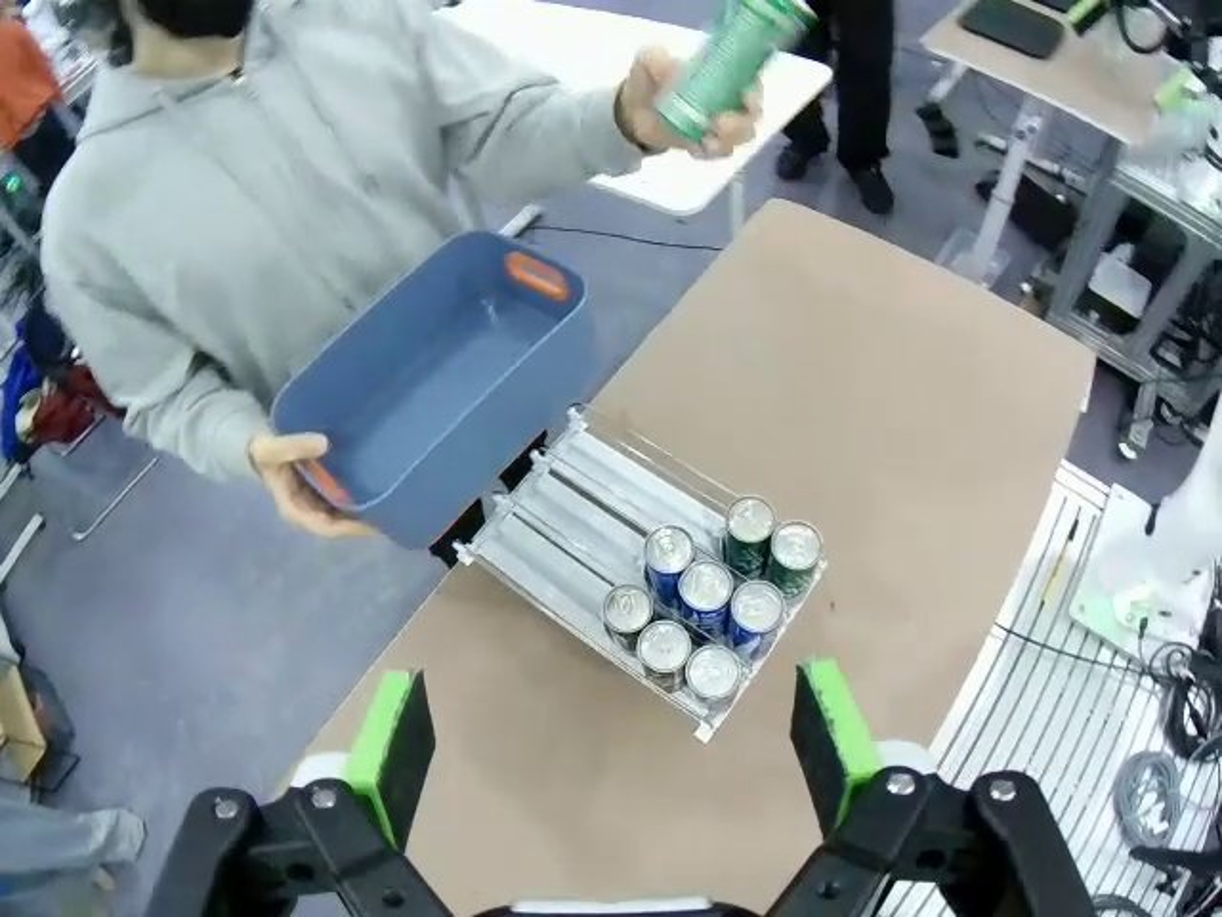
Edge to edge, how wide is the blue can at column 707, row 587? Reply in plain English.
I'd put it at 4.6 cm.
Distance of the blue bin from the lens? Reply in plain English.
It's about 74.4 cm away.
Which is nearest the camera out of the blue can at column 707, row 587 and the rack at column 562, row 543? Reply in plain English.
That's the blue can.
